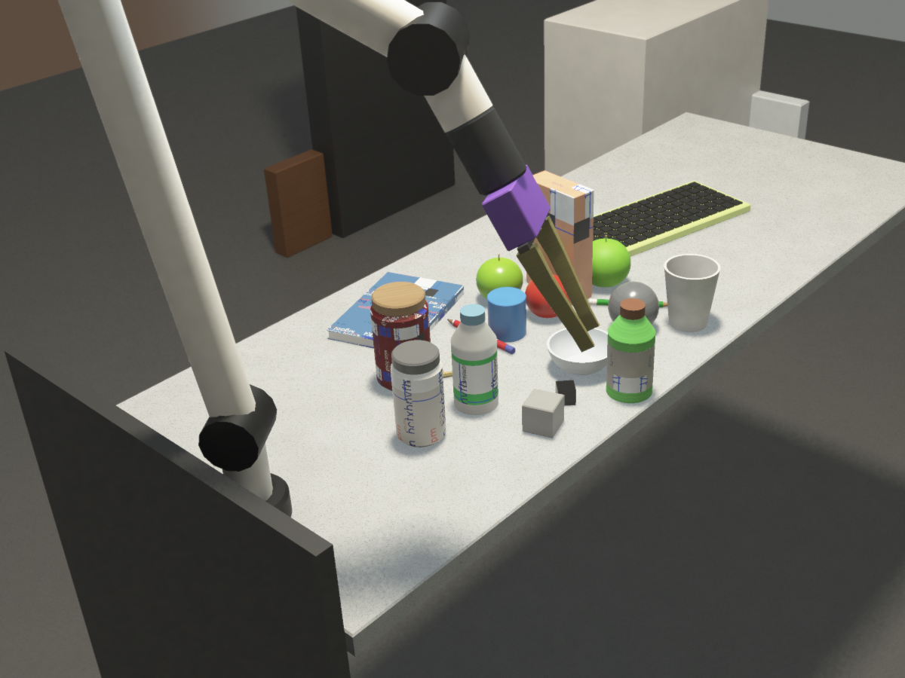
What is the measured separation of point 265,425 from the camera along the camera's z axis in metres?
1.156

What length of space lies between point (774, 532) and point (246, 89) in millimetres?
3684

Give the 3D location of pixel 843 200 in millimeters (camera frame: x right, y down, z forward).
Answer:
(650, -231, 1861)

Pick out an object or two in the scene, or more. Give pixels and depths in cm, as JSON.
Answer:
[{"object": "jar", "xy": [418, 393], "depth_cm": 127.9}, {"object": "keyboard", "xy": [667, 216], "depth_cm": 180.2}]

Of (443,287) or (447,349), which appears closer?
(447,349)

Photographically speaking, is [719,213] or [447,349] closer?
[447,349]

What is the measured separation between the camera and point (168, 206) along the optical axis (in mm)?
1021

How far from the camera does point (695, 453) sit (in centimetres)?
275.1

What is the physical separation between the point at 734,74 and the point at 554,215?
1.628 m

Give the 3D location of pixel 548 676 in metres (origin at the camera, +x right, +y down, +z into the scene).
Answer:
(0.186, 0.655, 2.167)

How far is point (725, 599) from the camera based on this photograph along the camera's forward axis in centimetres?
232.3

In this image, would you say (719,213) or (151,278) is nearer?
(719,213)

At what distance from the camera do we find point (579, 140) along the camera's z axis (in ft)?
9.407

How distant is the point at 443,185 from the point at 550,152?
1.268 m

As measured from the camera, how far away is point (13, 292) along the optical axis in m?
3.648

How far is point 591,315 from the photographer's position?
1068mm

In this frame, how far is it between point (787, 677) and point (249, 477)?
138.4cm

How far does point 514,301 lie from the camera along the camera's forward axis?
1.498 meters
